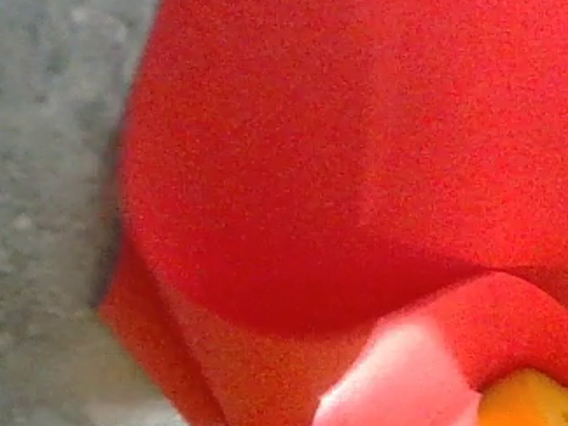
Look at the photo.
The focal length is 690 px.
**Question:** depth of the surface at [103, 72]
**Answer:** 50 mm

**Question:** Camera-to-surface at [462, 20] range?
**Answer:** 68 mm

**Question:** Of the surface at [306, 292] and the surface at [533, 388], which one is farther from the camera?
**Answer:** the surface at [533, 388]

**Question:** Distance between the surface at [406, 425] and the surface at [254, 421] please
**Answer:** 37 mm

